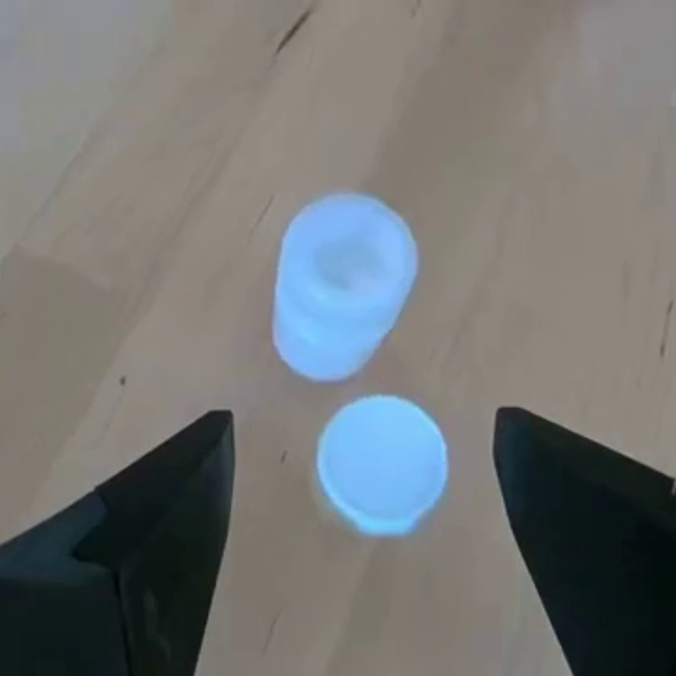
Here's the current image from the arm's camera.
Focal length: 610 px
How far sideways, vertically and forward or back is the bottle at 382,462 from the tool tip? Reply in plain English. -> 0.2 cm to the right, 1.1 cm down and 0.7 cm forward, gripper frame.
